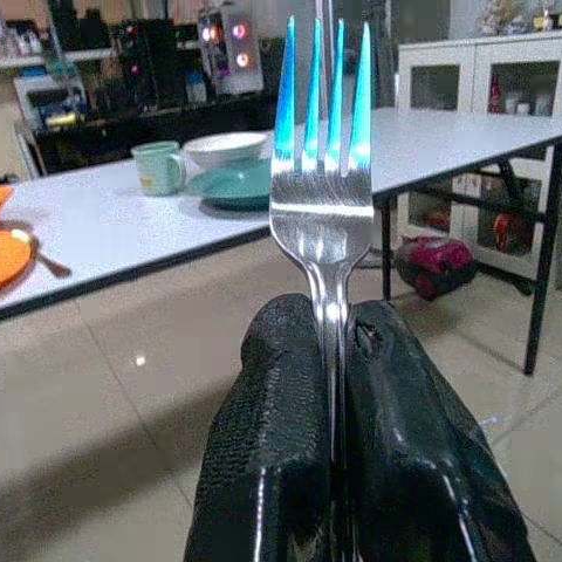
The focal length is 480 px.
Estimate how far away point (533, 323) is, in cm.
119.3
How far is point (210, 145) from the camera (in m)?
0.883
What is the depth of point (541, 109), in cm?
142.9
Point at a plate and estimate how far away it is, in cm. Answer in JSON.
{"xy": [238, 186], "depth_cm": 75.6}
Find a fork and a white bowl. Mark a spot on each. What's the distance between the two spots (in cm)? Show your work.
Fork: at (322, 207), depth: about 11.7 cm
White bowl: at (223, 151), depth: about 78.0 cm
Difference in the image plane: about 22.7 cm
Depth difference = 78.0 - 11.7 = 66.3 cm
Distance = sqrt(difference in the image plane^2 + depth difference^2) = sqrt(22.7^2 + 66.3^2) = 70.1 cm
